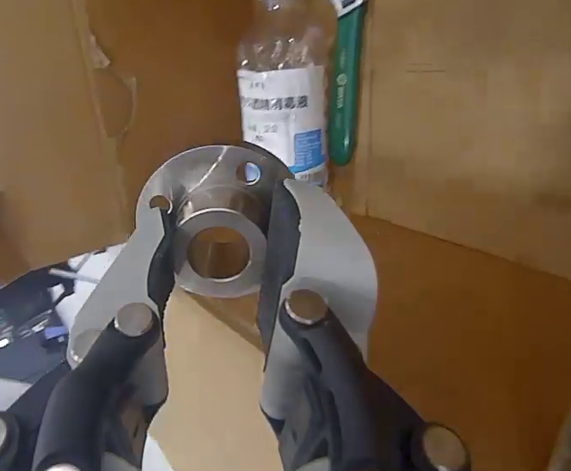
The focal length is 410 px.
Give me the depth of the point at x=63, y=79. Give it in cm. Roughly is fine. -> approximately 26 centimetres
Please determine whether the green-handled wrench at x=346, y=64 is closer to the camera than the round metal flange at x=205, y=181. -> no
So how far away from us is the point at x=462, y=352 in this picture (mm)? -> approximately 207 millimetres
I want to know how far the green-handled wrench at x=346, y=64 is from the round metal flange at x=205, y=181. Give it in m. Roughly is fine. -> approximately 0.20 metres
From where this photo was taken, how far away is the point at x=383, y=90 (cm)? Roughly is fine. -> approximately 29 centimetres
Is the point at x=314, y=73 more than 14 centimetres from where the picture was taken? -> yes
